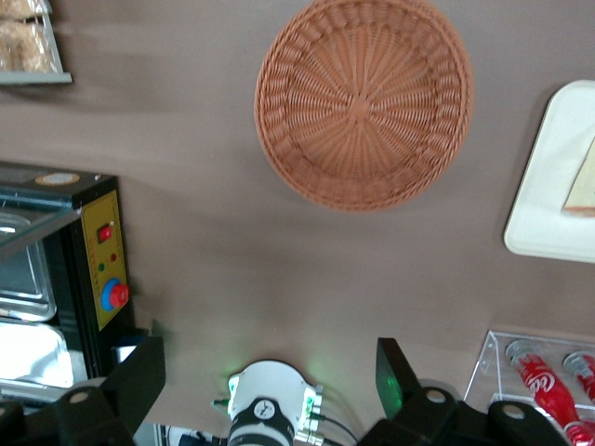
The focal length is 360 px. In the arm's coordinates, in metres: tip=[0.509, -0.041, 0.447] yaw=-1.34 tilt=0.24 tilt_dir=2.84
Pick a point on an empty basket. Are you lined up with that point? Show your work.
Empty basket: at (363, 101)
Where the gripper would land: (323, 161)
Error right in the picture ~ 0.058 m
Error up in the picture ~ 0.088 m
Picture right, in the arm's axes = (cos(yaw), sin(yaw)) = (cos(-1.34), sin(-1.34)) = (0.229, -0.973)
Picture up, in the arm's axes = (-sin(yaw), cos(yaw)) = (0.973, 0.229)
Move = error right * picture right + error up * picture up = 0.058 * (0.229, -0.973) + 0.088 * (0.973, 0.229) = (0.099, -0.036) m
Goal = tip + move = (0.509, -0.041) + (0.099, -0.036) = (0.608, -0.077) m
Length of the move = sqrt(0.099**2 + (-0.036)**2) = 0.105 m
Lined up (within 0.02 m)? 0.105 >= 0.02, so no
